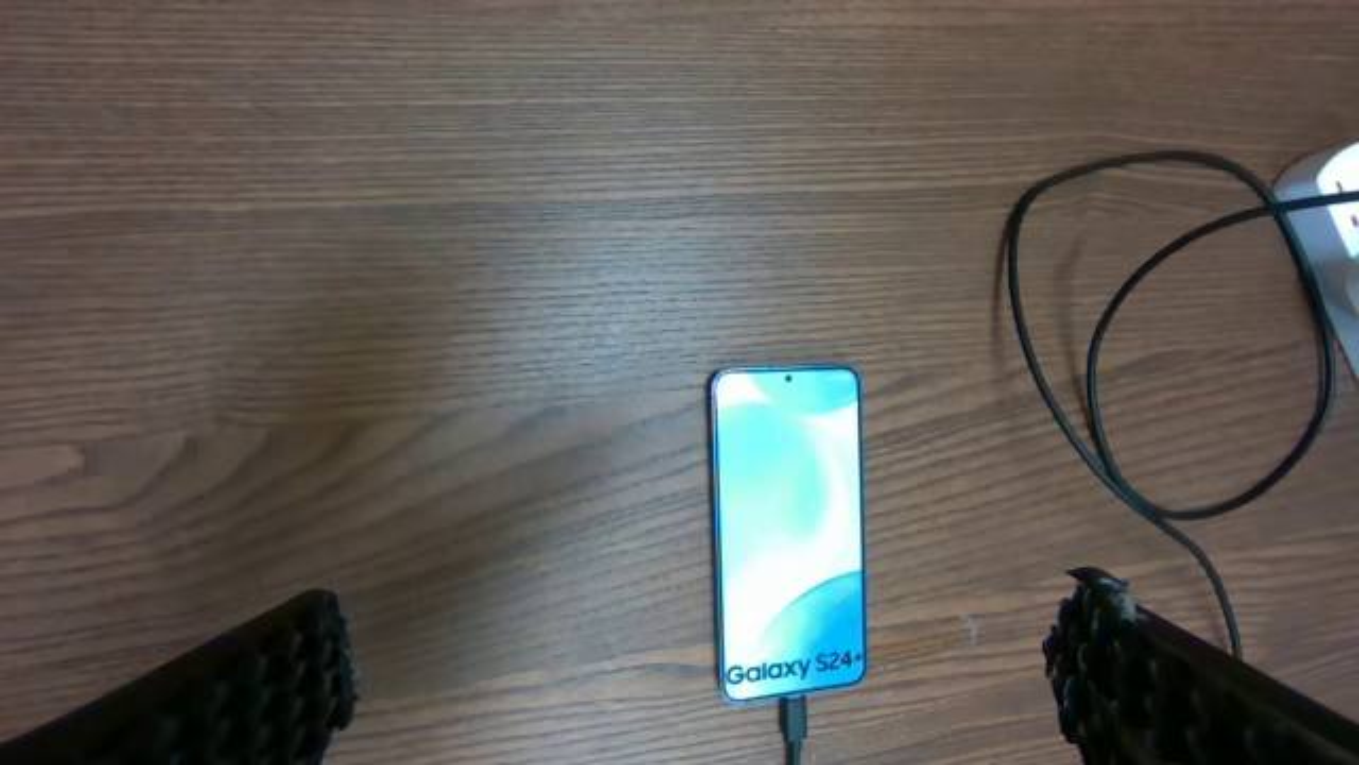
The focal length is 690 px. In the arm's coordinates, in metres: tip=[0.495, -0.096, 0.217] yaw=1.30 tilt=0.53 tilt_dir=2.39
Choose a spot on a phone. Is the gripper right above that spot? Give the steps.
Phone: at (786, 406)
Spot straight below the gripper: (549, 460)
Error right in the image ≈ 0.110 m
Error up in the image ≈ 0.024 m
Image right, in the arm's axes = (cos(yaw), sin(yaw)) = (cos(1.30), sin(1.30)) = (0.267, 0.964)
Image up, in the arm's axes = (-sin(yaw), cos(yaw)) = (-0.964, 0.267)
Move = error right × image right + error up × image up = 0.110 × (0.267, 0.964) + 0.024 × (-0.964, 0.267) = (0.006, 0.112) m
Target = tip + move = (0.495, -0.096) + (0.006, 0.112) = (0.501, 0.016) m
Length of the move = √(0.006² + 0.112²) = 0.112 m
Lined up (within 0.02 m)? 0.112 ≥ 0.02, so no
